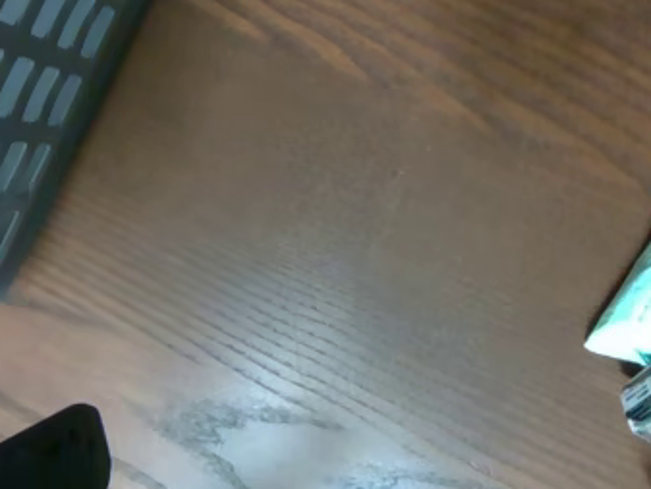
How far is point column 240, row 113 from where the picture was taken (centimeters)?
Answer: Roughly 34.7 cm
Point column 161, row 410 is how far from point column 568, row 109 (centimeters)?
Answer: Roughly 27.8 cm
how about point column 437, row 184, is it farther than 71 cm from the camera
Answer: Nope
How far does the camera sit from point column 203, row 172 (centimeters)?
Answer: Roughly 35.2 cm
